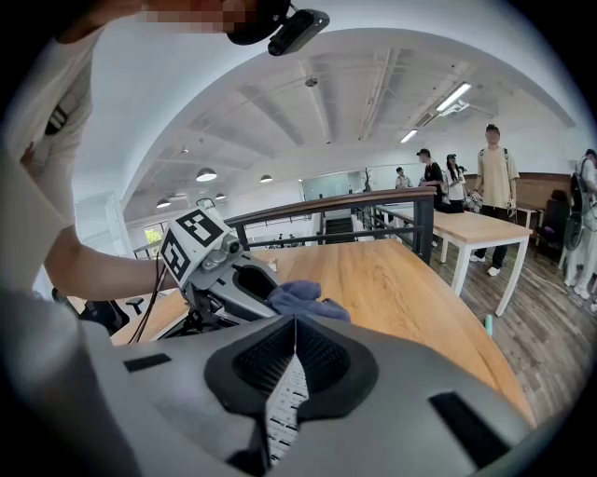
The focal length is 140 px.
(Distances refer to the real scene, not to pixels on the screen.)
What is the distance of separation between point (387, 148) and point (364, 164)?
1.165m

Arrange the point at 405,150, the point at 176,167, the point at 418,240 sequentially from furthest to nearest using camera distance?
the point at 405,150 > the point at 176,167 > the point at 418,240

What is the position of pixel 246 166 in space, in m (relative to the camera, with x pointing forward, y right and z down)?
(5.696, -2.355, -3.537)

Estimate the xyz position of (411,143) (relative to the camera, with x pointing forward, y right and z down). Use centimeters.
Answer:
(393.0, 448.0, -400.1)

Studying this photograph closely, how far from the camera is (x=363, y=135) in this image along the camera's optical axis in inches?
166.70

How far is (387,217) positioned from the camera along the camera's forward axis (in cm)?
195.1

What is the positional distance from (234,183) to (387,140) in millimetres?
7009

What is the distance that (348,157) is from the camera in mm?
5059

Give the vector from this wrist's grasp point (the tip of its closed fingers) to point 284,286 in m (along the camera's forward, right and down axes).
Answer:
(0.085, -0.013, 0.007)

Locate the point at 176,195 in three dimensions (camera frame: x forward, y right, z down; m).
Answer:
(4.180, -4.612, -1.852)

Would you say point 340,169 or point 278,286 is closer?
point 278,286

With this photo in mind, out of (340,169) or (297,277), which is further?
(340,169)

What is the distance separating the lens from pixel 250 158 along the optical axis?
5.134 m

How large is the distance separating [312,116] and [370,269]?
498.3 cm

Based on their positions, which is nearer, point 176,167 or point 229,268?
point 229,268

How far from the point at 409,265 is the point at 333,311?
1.211 feet

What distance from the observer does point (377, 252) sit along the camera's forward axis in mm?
524

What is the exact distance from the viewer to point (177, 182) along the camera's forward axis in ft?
13.818

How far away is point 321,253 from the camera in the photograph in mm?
625

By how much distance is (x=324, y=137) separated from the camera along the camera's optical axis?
4.743 m

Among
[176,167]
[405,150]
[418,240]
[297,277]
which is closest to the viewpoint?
[297,277]

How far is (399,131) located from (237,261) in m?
6.684

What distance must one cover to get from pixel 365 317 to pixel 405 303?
102 mm

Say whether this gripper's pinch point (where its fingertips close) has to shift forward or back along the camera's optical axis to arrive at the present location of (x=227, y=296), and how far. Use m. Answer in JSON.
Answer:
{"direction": "forward", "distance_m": 0.045}

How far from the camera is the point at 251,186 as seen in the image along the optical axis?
20.441 ft

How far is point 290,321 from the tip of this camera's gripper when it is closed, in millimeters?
11

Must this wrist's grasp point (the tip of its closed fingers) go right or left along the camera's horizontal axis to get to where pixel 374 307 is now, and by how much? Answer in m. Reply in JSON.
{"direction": "right", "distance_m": 0.174}
